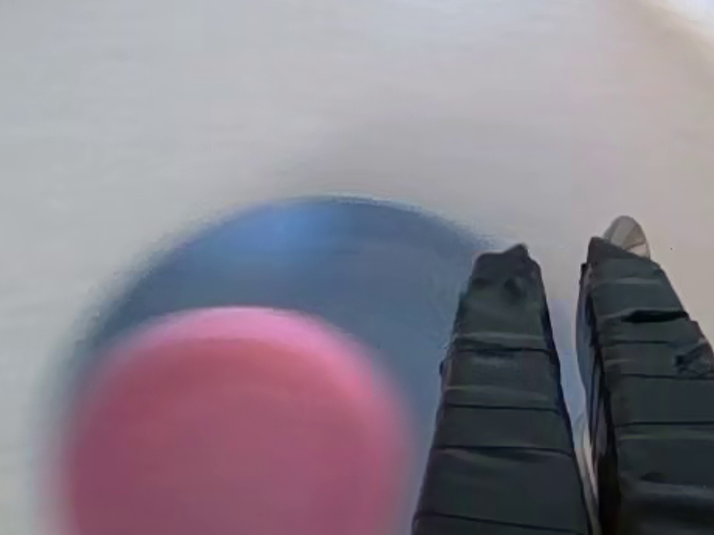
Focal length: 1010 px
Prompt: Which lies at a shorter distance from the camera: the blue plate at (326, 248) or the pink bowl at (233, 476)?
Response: the pink bowl

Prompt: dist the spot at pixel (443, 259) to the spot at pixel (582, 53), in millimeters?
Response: approx. 154 mm

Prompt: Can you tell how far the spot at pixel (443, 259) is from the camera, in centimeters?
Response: approx. 41.8 cm

